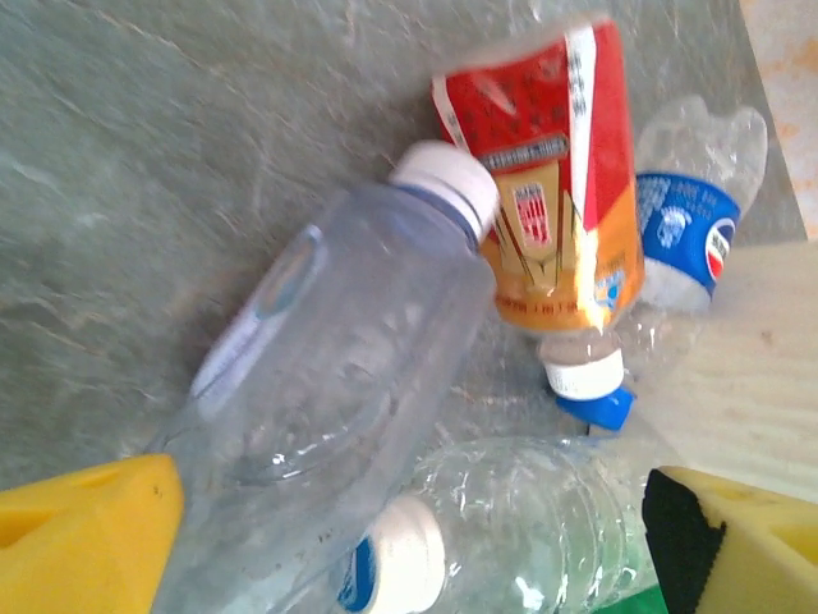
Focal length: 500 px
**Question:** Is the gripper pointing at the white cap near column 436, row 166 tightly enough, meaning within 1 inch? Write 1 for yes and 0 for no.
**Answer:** 0

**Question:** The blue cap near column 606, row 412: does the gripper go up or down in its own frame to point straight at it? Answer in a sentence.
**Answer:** In the tool frame, pointing straight at the blue cap near column 606, row 412 requires the gripper to move down.

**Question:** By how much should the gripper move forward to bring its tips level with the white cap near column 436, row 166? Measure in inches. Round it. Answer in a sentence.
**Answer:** The axial distance from the jaws to the white cap near column 436, row 166 is 3 inches.

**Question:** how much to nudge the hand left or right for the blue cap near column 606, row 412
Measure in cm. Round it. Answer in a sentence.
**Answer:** Compared with the fingertips, the blue cap near column 606, row 412 sits off to the side by 8 centimetres right.

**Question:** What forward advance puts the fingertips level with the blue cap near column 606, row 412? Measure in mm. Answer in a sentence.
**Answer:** In the pointing direction, the distance still to close between the jaws and the blue cap near column 606, row 412 is 104 millimetres.

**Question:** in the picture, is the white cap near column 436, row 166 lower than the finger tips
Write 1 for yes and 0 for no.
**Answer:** 0.

